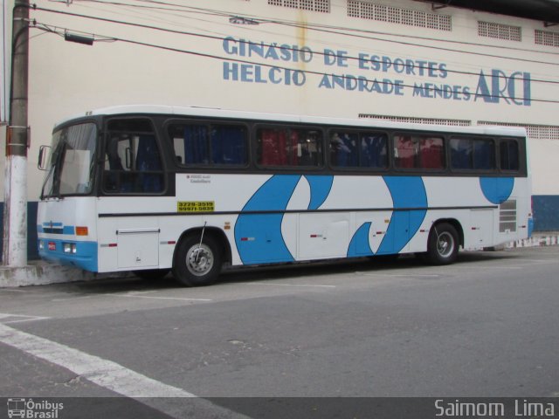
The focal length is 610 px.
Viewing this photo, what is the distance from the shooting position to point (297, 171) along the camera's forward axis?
41.1 ft

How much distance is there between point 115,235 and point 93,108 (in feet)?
19.9

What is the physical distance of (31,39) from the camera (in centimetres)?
1460

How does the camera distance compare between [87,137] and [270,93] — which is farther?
[270,93]

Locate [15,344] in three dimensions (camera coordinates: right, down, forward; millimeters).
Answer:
(-2926, 1494, 6797)

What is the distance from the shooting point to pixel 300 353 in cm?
641

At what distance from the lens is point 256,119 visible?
1203 centimetres

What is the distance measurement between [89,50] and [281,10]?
601 cm

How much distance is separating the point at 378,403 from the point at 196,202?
696 centimetres

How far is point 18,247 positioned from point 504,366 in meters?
10.0

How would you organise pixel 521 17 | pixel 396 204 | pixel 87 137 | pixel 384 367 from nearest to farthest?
pixel 384 367
pixel 87 137
pixel 396 204
pixel 521 17

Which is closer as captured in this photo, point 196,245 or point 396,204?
point 196,245

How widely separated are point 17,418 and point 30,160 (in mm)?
11159

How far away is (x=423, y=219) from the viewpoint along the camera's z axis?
14.5 meters

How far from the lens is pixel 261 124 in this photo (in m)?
12.1

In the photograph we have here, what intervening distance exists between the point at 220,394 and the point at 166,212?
245 inches

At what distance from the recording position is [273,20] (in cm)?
1816

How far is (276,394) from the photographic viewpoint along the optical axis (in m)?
5.16

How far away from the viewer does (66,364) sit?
595 centimetres

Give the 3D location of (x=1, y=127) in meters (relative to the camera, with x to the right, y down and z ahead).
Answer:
(-6.56, -1.95, 14.48)

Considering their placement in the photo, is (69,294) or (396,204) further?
(396,204)

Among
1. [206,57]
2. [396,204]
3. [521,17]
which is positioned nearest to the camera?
[396,204]

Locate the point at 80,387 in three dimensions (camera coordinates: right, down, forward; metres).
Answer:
(-1.72, 1.53, 5.30)
